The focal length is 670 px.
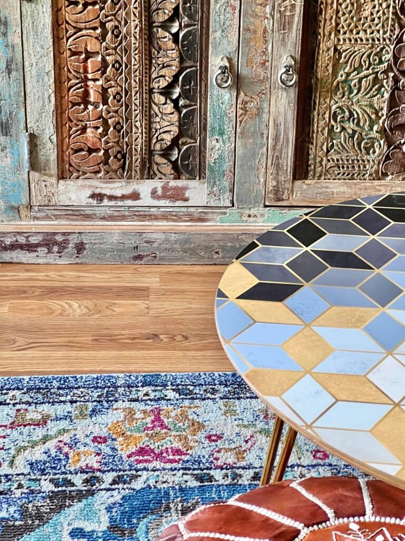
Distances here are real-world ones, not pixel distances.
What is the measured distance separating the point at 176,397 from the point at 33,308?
2.07 feet

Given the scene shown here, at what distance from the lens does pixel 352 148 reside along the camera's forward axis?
2.26 meters

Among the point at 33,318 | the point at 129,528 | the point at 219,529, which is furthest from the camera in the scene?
the point at 33,318

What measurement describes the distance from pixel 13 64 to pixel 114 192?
513mm

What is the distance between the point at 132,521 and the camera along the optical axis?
1306mm

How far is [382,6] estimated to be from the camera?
6.85 feet

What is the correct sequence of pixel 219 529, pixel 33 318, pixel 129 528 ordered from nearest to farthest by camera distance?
pixel 219 529, pixel 129 528, pixel 33 318

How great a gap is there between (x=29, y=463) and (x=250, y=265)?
709 millimetres

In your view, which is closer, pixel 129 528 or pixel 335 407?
pixel 335 407

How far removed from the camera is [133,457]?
1472mm

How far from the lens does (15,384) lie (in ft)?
5.59

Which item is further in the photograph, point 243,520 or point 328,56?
point 328,56

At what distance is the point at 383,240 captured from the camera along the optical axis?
1.21 m

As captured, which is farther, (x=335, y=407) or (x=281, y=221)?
(x=281, y=221)

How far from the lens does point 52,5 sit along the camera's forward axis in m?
2.07

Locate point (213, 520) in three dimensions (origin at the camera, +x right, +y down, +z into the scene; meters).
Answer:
(0.01, 0.30, 0.81)

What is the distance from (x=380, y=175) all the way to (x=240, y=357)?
5.20 feet

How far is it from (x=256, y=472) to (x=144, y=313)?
2.43 feet

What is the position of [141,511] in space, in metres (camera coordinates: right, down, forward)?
(-0.12, 0.48, 1.33)

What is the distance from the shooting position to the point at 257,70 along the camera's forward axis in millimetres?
2148

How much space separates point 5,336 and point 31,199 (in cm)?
56

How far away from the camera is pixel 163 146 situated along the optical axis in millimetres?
2238

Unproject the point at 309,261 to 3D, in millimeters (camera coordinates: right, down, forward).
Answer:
(182, -16, 1131)
